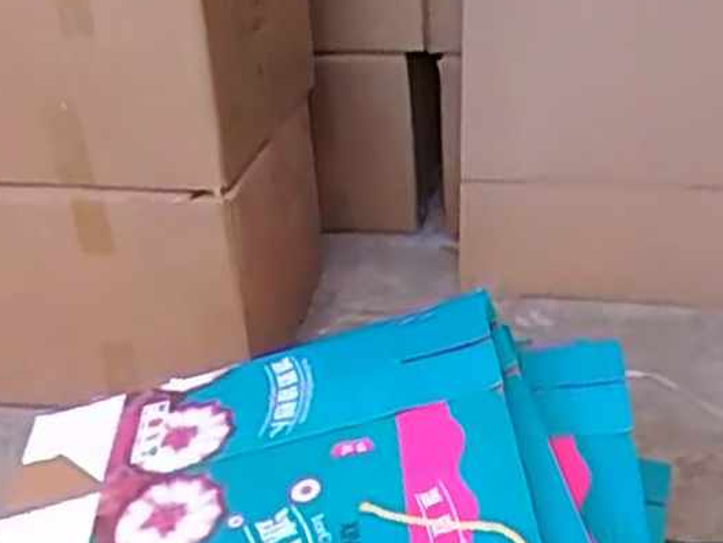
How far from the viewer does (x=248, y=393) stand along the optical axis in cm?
97.9

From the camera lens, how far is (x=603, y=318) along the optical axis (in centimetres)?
156.6

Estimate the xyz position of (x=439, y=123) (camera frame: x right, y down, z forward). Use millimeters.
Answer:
(130, -245, 1724)

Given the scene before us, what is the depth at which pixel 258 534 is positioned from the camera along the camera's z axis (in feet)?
2.72

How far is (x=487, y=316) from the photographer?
0.98m

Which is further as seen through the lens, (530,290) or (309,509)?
(530,290)

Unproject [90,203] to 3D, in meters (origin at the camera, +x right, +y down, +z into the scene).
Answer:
(-0.329, -0.083, 1.294)

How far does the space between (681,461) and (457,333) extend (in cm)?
42.1

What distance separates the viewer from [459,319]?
3.207 ft

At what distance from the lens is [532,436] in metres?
0.84

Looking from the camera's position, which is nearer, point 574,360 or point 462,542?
point 462,542

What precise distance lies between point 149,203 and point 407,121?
26.23 inches

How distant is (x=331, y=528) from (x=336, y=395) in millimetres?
157

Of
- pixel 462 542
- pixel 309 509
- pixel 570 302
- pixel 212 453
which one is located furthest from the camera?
pixel 570 302

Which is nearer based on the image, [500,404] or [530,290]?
[500,404]

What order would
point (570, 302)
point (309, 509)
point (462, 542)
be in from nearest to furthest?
point (462, 542) < point (309, 509) < point (570, 302)

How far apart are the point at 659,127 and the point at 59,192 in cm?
85.8

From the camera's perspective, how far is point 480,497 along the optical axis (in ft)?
2.54

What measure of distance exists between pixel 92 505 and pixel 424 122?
102.3 centimetres

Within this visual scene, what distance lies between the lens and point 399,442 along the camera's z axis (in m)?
0.86

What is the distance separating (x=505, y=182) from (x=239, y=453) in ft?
2.64

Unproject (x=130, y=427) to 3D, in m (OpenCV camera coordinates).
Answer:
(-0.220, 0.149, 1.009)

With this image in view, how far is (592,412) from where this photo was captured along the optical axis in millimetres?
912
